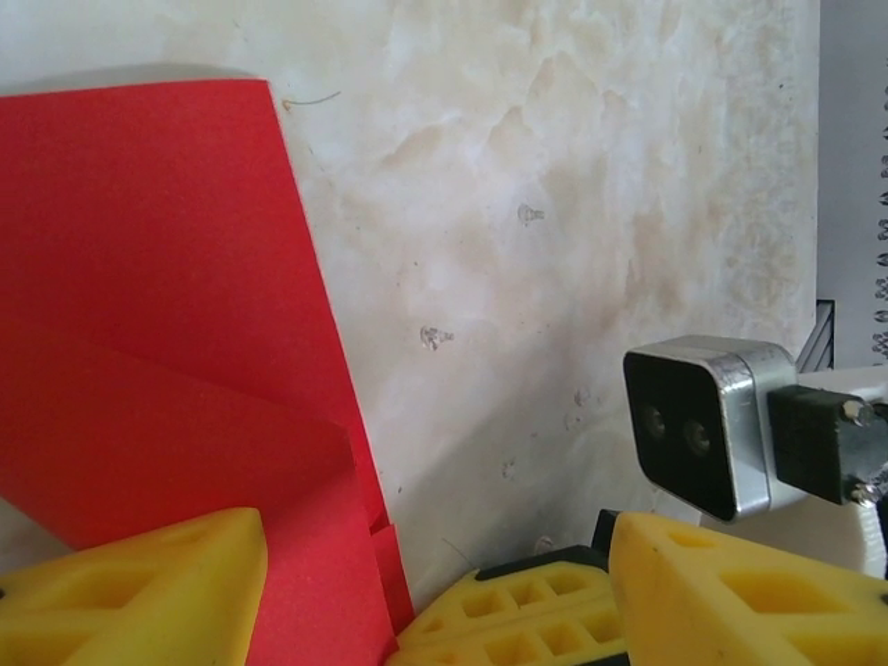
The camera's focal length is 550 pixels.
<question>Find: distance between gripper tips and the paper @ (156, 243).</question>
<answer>My estimate: 6.8 centimetres.</answer>
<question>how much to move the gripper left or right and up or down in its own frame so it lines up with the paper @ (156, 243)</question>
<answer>You'd move 4.6 centimetres left and 4.7 centimetres up.</answer>
